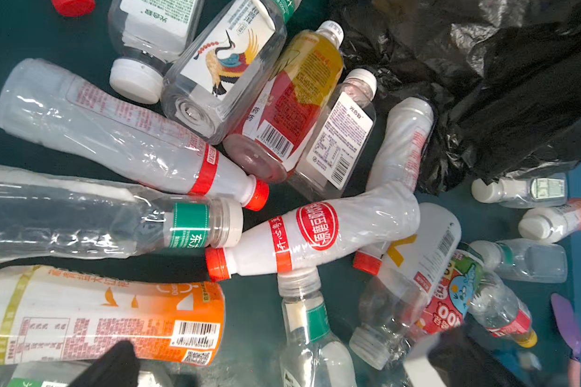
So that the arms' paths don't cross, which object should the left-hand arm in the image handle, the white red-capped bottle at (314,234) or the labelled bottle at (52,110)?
the labelled bottle

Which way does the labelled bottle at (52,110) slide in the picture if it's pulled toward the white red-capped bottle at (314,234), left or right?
right

